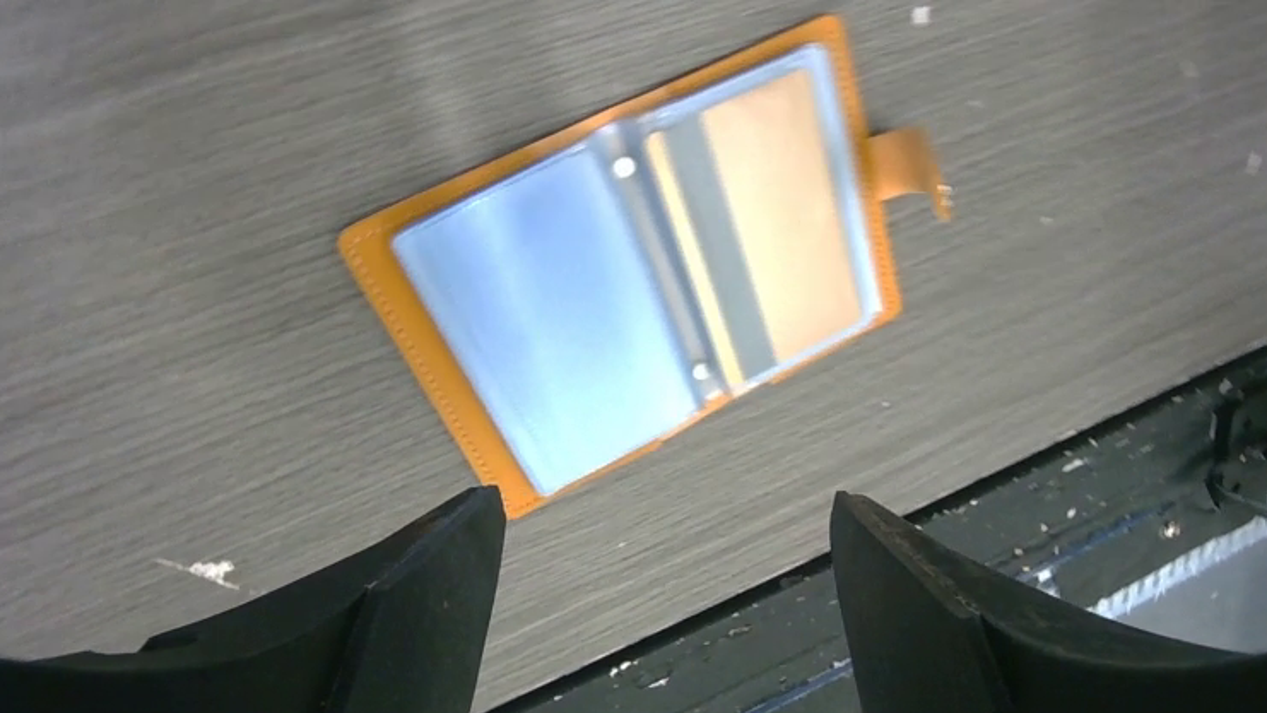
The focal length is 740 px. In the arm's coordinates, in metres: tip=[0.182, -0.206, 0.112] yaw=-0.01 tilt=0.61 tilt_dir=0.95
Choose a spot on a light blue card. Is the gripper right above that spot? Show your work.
Light blue card: at (542, 325)
Spot straight below the gripper: (557, 371)
Offset right in the image ~ -0.003 m
Offset up in the image ~ 0.015 m
Image right, in the arm's axes = (cos(yaw), sin(yaw)) = (cos(-0.01), sin(-0.01)) = (1.000, -0.010)
Image up, in the arm's axes = (-sin(yaw), cos(yaw)) = (0.010, 1.000)
Move = offset right * image right + offset up * image up = -0.003 * (1.000, -0.010) + 0.015 * (0.010, 1.000) = (-0.003, 0.015) m
Goal = tip + move = (0.182, -0.206) + (-0.003, 0.015) = (0.179, -0.191) m
Distance to move = sqrt((-0.003)**2 + 0.015**2) = 0.015 m
Lined up (within 0.02 m)? 0.015 < 0.02, so yes
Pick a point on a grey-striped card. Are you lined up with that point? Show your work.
Grey-striped card: at (765, 231)
Spot straight below the gripper: (557, 371)
Offset right in the image ~ 0.067 m
Offset up in the image ~ 0.039 m
Image right, in the arm's axes = (cos(yaw), sin(yaw)) = (cos(-0.01), sin(-0.01)) = (1.000, -0.010)
Image up, in the arm's axes = (-sin(yaw), cos(yaw)) = (0.010, 1.000)
Move = offset right * image right + offset up * image up = 0.067 * (1.000, -0.010) + 0.039 * (0.010, 1.000) = (0.067, 0.038) m
Goal = tip + move = (0.182, -0.206) + (0.067, 0.038) = (0.249, -0.168) m
Distance to move = sqrt(0.067**2 + 0.038**2) = 0.077 m
Lined up (within 0.02 m)? 0.077 >= 0.02, so no
